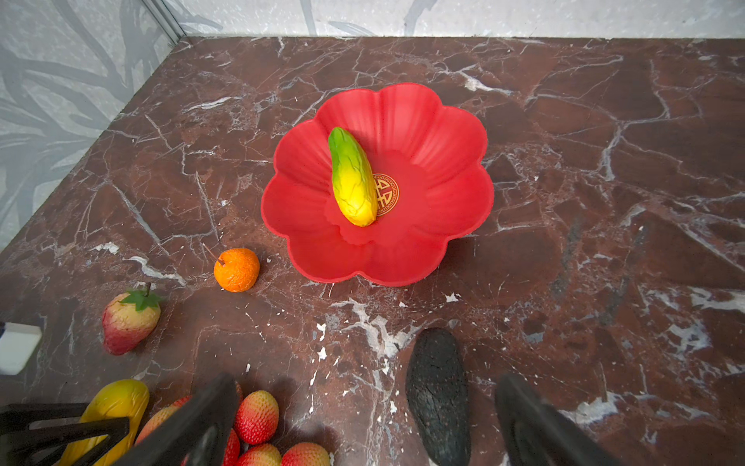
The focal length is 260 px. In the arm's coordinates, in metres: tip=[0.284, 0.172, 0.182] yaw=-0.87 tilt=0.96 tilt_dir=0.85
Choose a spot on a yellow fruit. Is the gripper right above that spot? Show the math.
Yellow fruit: at (353, 180)
Where the gripper would land: (400, 381)
Offset right in the image ≈ -0.035 m
Offset up in the image ≈ 0.185 m
Image right, in the arm's axes = (cos(yaw), sin(yaw)) = (cos(-0.87), sin(-0.87)) = (0.645, -0.764)
Image up, in the arm's axes = (-sin(yaw), cos(yaw)) = (0.764, 0.645)
Move = offset right × image right + offset up × image up = -0.035 × (0.645, -0.764) + 0.185 × (0.764, 0.645) = (0.119, 0.146) m
New position = tip + move = (0.284, 0.172) + (0.119, 0.146) = (0.403, 0.318) m
Length of the move = √(0.119² + 0.146²) = 0.188 m
Lined up (within 0.02 m)? 0.188 ≥ 0.02, so no
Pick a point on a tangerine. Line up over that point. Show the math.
Tangerine: at (236, 274)
Where the gripper would land: (400, 381)
Offset right in the image ≈ -0.169 m
Offset up in the image ≈ 0.098 m
Image right, in the arm's axes = (cos(yaw), sin(yaw)) = (cos(-0.87), sin(-0.87)) = (0.645, -0.764)
Image up, in the arm's axes = (-sin(yaw), cos(yaw)) = (0.764, 0.645)
Move = offset right × image right + offset up × image up = -0.169 × (0.645, -0.764) + 0.098 × (0.764, 0.645) = (-0.034, 0.192) m
New position = tip + move = (0.284, 0.172) + (-0.034, 0.192) = (0.250, 0.364) m
Length of the move = √((-0.034)² + 0.192²) = 0.195 m
Lined up to begin with (within 0.02 m)? 0.195 ≥ 0.02, so no
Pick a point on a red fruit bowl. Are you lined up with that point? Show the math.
Red fruit bowl: at (423, 139)
Where the gripper would land: (400, 381)
Offset right in the image ≈ 0.048 m
Offset up in the image ≈ 0.251 m
Image right, in the arm's axes = (cos(yaw), sin(yaw)) = (cos(-0.87), sin(-0.87)) = (0.645, -0.764)
Image up, in the arm's axes = (-sin(yaw), cos(yaw)) = (0.764, 0.645)
Move = offset right × image right + offset up × image up = 0.048 × (0.645, -0.764) + 0.251 × (0.764, 0.645) = (0.223, 0.125) m
New position = tip + move = (0.284, 0.172) + (0.223, 0.125) = (0.507, 0.297) m
Length of the move = √(0.223² + 0.125²) = 0.256 m
Lined up (within 0.02 m)? 0.256 ≥ 0.02, so no
